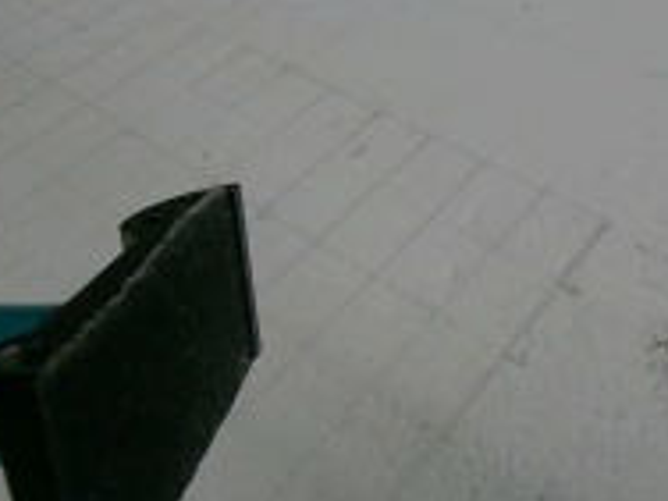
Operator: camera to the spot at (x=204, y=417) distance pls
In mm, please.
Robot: 89 mm
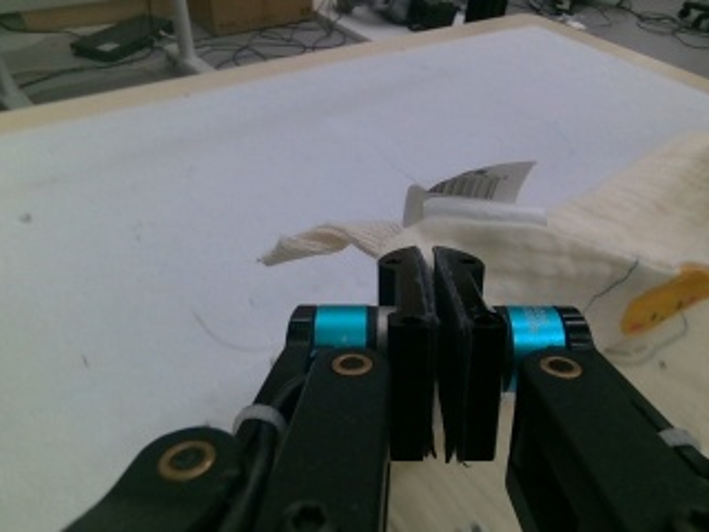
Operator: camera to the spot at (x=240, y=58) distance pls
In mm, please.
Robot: 2002 mm
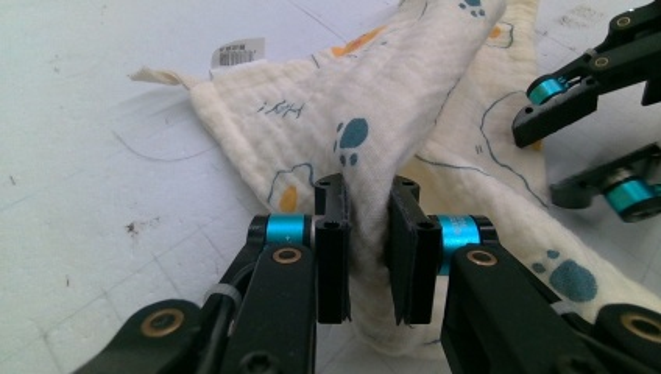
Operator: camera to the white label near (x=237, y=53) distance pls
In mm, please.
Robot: 200 mm
